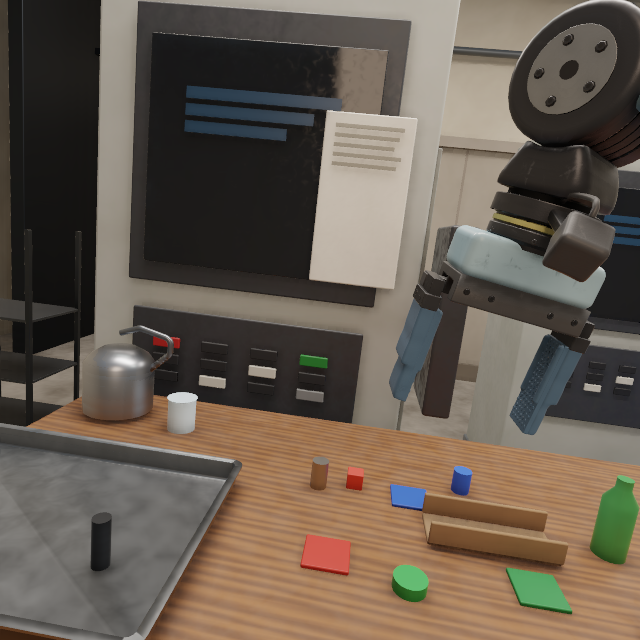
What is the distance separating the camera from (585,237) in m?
0.226

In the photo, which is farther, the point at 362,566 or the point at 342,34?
the point at 342,34

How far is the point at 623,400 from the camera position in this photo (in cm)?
237.6

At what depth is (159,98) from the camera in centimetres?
143.6

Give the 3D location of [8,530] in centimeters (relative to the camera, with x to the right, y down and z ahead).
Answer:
(-51.2, 34.6, 75.4)

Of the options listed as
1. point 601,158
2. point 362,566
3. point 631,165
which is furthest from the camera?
point 631,165

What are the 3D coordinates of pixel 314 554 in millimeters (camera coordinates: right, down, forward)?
(-9, 395, 773)

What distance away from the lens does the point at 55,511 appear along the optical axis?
81.4 cm

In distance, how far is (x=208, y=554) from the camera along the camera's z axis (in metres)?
0.756

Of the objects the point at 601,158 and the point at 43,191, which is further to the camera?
the point at 43,191

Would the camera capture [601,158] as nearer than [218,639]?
Yes

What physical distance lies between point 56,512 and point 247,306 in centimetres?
86.1

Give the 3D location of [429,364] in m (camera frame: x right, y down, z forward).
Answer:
(0.313, 0.127, 1.314)

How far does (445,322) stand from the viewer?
128.1cm

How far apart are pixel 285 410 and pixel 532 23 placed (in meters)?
4.727

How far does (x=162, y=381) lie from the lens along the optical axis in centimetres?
160.7

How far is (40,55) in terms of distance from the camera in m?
3.884

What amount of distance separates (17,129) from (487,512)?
4.508 metres

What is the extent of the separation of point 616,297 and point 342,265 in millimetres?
1631

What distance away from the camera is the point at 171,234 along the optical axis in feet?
4.944

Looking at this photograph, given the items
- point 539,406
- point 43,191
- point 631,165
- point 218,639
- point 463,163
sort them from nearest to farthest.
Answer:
point 539,406
point 218,639
point 631,165
point 43,191
point 463,163

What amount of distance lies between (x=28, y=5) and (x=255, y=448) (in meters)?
4.407

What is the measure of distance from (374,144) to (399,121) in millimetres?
97
